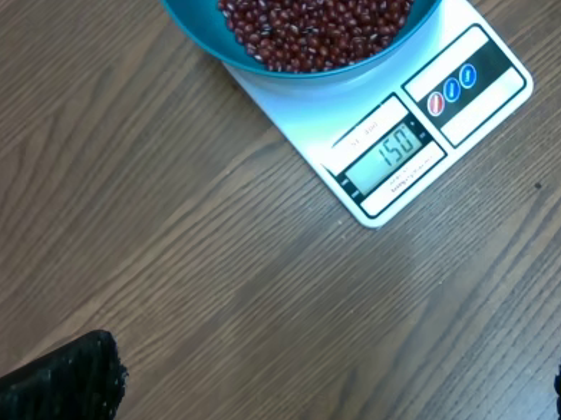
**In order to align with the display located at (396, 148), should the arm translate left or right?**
right

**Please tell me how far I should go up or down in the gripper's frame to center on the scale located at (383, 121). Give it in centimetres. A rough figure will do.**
2 down

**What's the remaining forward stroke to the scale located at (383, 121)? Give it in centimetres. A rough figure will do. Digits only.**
23

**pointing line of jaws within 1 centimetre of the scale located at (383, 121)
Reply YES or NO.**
NO

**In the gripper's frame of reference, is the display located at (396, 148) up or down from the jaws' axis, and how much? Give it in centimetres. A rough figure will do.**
4 down

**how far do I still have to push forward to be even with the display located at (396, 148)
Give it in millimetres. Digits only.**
225

